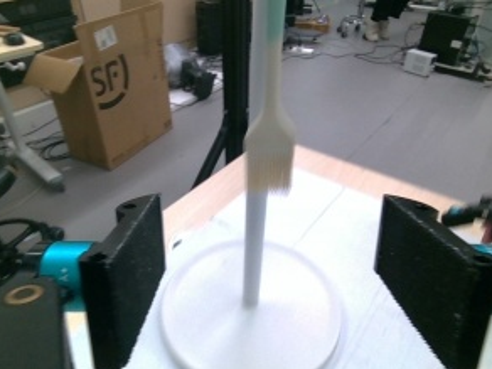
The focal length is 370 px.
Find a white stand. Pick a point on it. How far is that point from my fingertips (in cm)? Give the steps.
Where the fingertips would meet: pixel (267, 226), depth ≈ 11.4 cm
White stand: pixel (251, 349), depth ≈ 38.3 cm
Ahead = object depth − fingertip depth = 38.3 − 11.4 = 26.9 cm
Right of the fingertips ≈ 0.7 cm
Down from the fingertips ≈ 14.7 cm
Total distance = √(ahead² + right² + down²) = √(26.9² + 0.7² + 14.7²) = 30.7 cm
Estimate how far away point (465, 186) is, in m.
1.705
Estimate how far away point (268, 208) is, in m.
0.583
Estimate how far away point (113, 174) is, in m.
1.775
